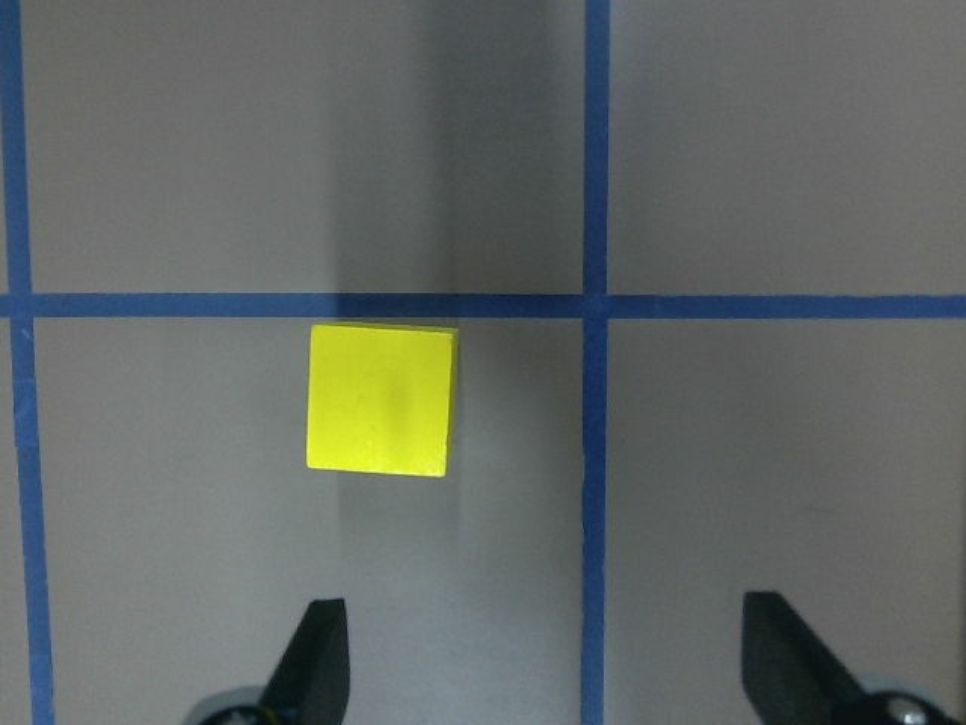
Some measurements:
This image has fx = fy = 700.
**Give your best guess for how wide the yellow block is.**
That'd be about 0.050 m.

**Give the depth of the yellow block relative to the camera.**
Roughly 0.244 m from the viewpoint.

